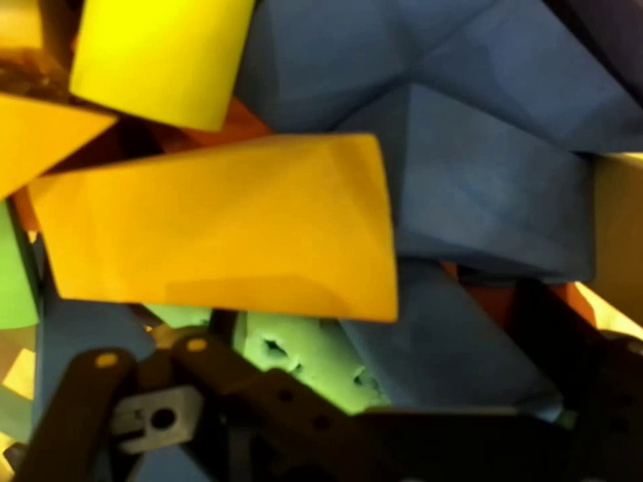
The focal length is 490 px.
What's the distance from my viewpoint to point <13, 144>? Roughly is fine.
117 millimeters.
quick check: point <120, 450> or point <84, 76> closer to cam?
Point <120, 450>.
checking depth order, point <547, 92> or point <72, 402> nearer the camera?
Point <72, 402>.
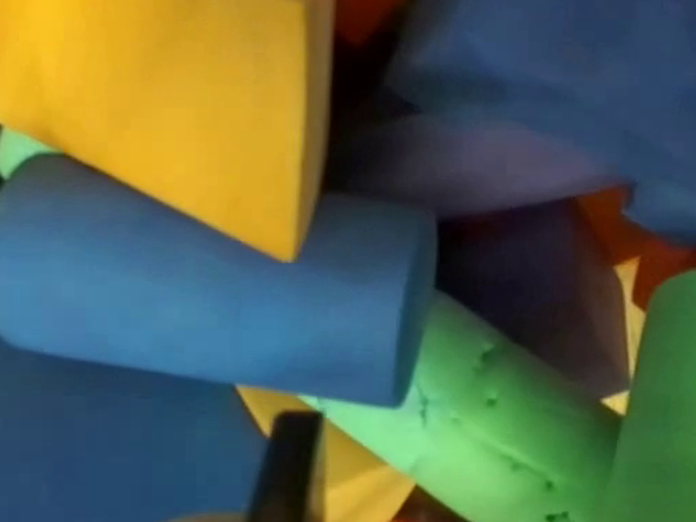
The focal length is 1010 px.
What's the distance from my viewpoint to point <314, 280>? Roughly is fine.
171 millimeters.
quick check: point <461, 497> or point <680, 105> closer to cam?
Point <680, 105>.
checking depth order, point <170, 31> or point <29, 470> nearer the camera?
Point <170, 31>.
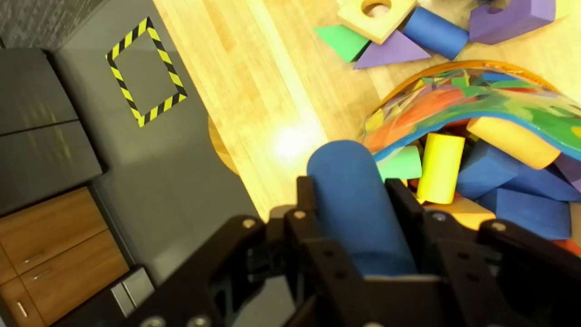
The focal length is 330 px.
What's the distance from my viewpoint to point <127, 168>? Roughly is fine.
2201 millimeters.
quick check: point <35, 157> or point <252, 52> closer to cam?
Point <252, 52>.
checking depth order, point <484, 35> or point <151, 151> nearer the camera?
Point <484, 35>.
